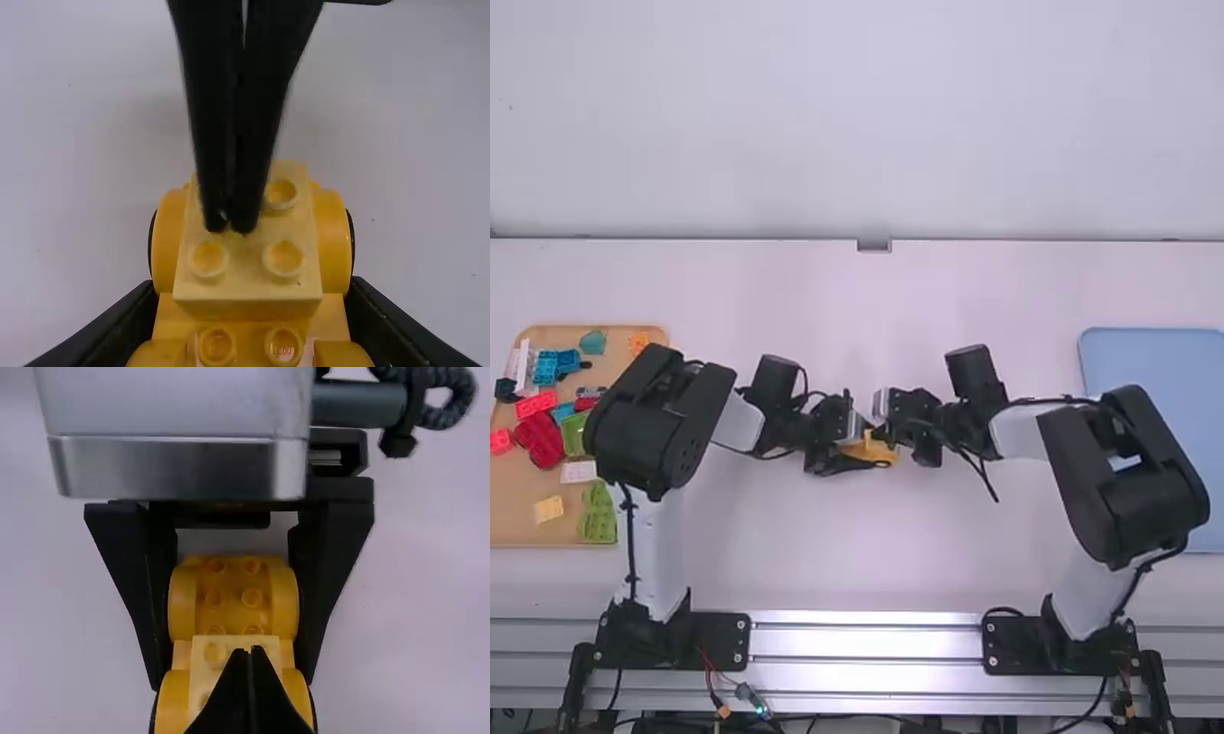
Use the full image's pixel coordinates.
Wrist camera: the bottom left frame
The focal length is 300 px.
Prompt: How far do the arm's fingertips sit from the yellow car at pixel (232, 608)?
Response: 1.3 inches

